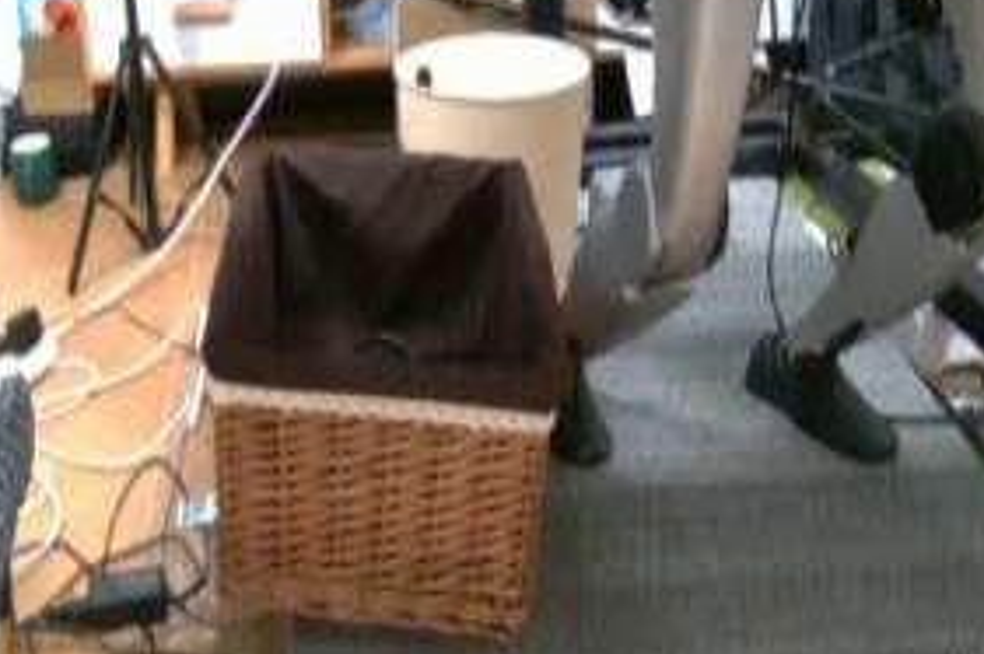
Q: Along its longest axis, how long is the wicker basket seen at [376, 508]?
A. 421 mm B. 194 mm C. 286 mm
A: C
